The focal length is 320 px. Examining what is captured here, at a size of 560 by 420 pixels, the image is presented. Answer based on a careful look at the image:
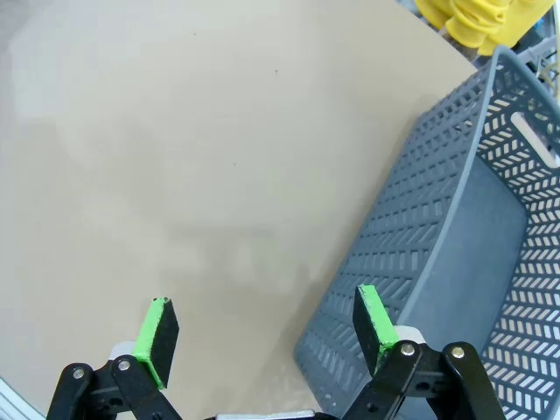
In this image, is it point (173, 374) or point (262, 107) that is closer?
point (173, 374)

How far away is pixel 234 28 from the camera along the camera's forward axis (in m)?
0.266

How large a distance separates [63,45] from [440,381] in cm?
38.1

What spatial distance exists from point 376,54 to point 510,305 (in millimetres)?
313

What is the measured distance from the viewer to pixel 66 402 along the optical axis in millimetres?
66

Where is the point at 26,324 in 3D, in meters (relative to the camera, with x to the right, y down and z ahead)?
(-0.219, 0.091, 0.201)

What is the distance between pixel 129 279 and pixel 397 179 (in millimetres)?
229

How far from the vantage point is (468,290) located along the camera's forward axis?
28.4 centimetres

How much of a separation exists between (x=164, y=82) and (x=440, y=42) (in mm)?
327

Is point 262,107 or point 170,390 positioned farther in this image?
point 262,107

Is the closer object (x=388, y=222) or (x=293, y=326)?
(x=388, y=222)

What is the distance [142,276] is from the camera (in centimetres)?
22.9

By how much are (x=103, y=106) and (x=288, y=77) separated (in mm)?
167

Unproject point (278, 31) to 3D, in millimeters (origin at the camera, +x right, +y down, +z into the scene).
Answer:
(-1, -184, 275)

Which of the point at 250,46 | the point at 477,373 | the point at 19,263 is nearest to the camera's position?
the point at 477,373

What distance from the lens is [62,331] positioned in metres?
0.208

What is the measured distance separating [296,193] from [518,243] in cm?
28.4

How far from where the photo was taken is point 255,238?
0.817 ft

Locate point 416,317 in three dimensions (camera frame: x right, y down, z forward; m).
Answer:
(0.127, 0.092, 0.269)

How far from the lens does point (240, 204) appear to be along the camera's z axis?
0.819 feet

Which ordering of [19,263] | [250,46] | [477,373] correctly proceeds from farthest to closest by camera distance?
[250,46] > [19,263] > [477,373]

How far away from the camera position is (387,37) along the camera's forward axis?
302mm

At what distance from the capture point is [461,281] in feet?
0.930
